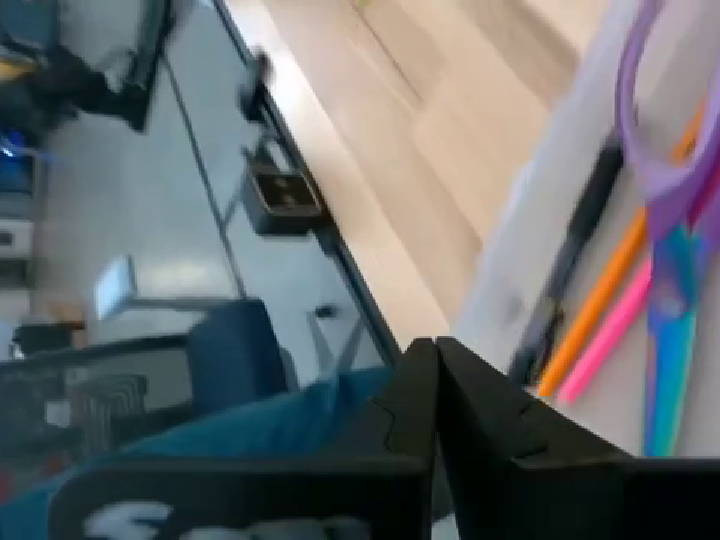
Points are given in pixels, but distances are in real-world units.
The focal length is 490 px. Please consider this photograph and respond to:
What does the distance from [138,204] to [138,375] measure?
2.812 metres

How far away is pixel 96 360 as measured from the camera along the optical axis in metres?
1.353

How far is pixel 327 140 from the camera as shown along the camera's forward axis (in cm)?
36.6

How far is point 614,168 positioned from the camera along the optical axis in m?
0.189

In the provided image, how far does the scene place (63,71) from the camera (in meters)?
0.665

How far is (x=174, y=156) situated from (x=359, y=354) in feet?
7.435

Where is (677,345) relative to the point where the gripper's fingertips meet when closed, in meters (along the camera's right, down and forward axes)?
(0.103, 0.009, 0.066)

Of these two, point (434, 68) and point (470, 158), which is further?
point (434, 68)

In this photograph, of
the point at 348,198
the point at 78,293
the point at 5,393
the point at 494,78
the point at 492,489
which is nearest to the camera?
the point at 492,489

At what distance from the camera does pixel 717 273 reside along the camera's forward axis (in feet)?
0.542

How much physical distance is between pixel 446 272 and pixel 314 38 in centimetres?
22.5

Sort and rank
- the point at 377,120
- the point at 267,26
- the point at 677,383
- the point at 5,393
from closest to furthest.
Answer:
the point at 677,383 → the point at 377,120 → the point at 267,26 → the point at 5,393

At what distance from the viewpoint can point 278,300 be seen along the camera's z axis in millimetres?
2148

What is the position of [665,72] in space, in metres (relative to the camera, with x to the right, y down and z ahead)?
(0.114, -0.074, 0.175)

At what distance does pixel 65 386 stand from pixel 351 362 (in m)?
0.797

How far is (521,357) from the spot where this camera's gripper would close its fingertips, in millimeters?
133

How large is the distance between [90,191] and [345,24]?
17.929ft

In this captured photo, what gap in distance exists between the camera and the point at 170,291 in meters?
3.306

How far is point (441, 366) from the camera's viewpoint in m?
0.089

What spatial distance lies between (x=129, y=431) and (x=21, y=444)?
238 mm

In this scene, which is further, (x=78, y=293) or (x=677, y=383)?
(x=78, y=293)

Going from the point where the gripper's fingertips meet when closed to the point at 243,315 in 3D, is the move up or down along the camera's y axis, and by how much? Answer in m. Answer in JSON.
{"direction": "down", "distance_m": 0.092}

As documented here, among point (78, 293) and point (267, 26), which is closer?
point (267, 26)

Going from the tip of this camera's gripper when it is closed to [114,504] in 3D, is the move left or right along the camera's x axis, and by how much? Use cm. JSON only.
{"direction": "left", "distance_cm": 3.5}

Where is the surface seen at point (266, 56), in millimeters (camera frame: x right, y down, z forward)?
(-84, -192, 441)

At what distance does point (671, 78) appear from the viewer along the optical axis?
0.174 m

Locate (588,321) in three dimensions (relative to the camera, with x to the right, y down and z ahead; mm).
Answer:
(97, 22, 199)
